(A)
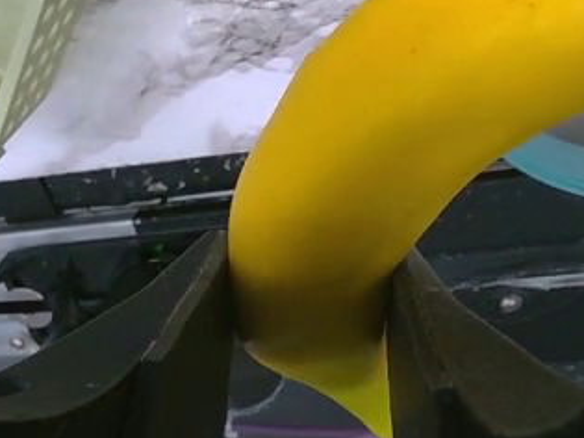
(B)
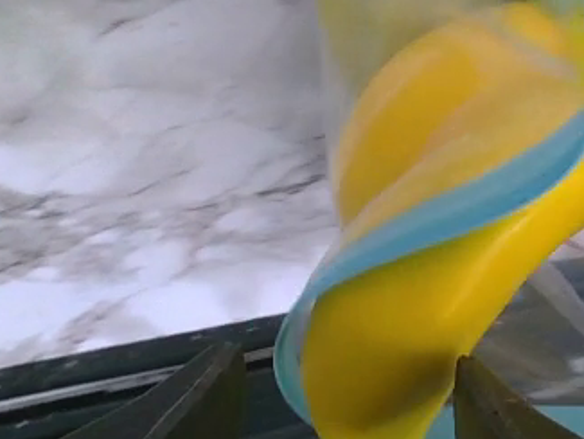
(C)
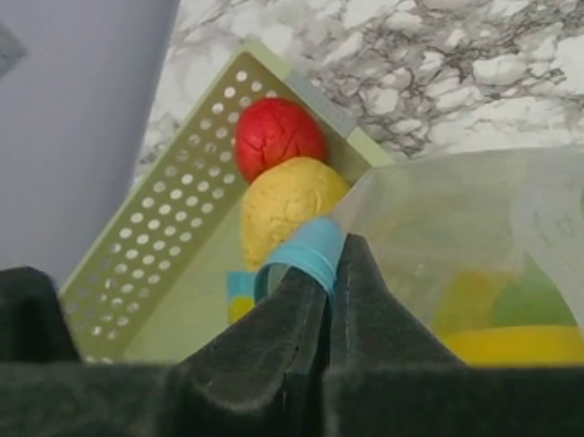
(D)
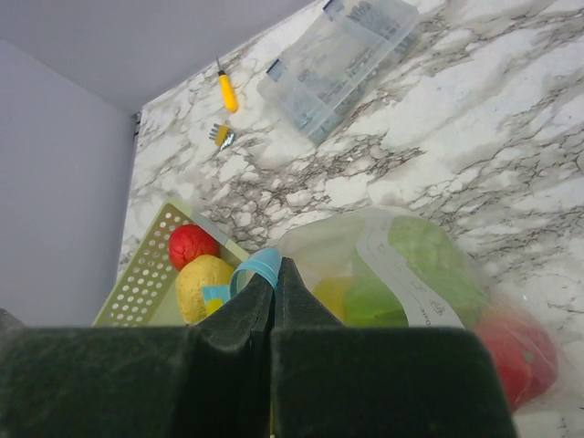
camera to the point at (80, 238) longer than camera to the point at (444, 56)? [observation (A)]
Yep.
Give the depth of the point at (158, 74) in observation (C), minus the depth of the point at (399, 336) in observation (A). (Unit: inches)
25.6 inches.
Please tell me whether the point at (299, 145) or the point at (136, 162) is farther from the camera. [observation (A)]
The point at (136, 162).
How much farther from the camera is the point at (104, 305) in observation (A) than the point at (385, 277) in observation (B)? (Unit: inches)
10.3 inches.
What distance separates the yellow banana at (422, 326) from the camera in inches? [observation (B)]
5.6 inches.
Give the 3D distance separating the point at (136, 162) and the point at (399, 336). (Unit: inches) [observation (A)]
11.6 inches.
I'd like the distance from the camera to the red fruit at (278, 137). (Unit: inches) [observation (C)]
18.4 inches.
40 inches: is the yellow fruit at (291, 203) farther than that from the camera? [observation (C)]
Nope.
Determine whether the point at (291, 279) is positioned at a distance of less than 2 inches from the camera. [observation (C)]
Nope.
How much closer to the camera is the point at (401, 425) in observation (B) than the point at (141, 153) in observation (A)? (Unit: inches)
8.8 inches.
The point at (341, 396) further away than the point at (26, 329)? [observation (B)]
Nope.
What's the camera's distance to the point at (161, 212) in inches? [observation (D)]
19.3 inches.
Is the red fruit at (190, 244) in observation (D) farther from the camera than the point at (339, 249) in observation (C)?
Yep.
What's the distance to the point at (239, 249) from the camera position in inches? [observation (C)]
21.5 inches.
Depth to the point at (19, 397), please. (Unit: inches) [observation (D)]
1.2 inches.
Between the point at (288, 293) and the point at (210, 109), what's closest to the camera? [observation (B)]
The point at (210, 109).
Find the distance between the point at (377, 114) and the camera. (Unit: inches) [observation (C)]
19.4 inches.
